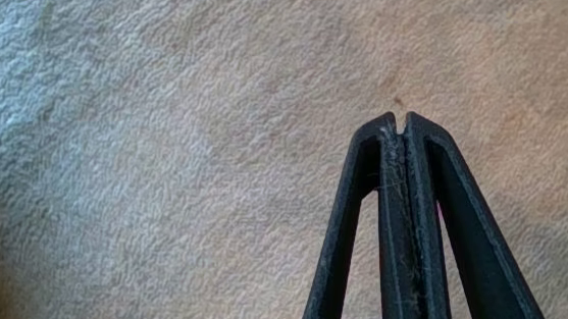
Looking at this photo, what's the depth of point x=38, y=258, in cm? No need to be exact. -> Somewhere near 65 cm.
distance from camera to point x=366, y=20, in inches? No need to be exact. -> Somewhere near 25 in.
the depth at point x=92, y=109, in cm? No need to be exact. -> The depth is 65 cm.
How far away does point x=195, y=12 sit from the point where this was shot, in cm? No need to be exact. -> Somewhere near 65 cm.
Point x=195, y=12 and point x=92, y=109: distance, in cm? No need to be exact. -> It's about 13 cm.
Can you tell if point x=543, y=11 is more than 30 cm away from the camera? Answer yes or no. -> Yes.
